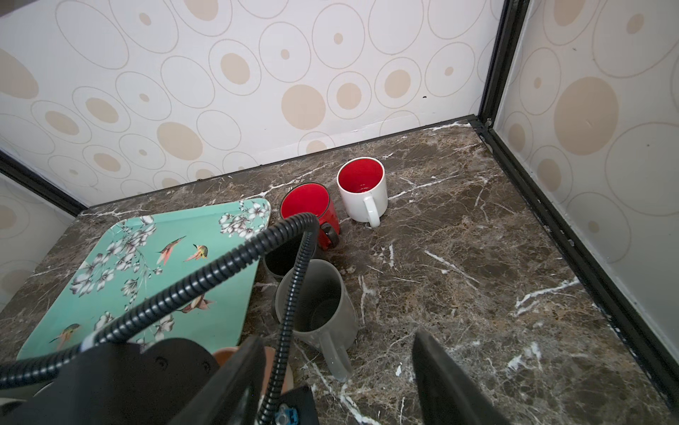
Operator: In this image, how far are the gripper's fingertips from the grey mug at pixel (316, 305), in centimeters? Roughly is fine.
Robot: 27 centimeters.
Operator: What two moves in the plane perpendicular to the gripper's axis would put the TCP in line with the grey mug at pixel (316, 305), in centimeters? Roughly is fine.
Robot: Left 3 centimeters and down 19 centimeters.
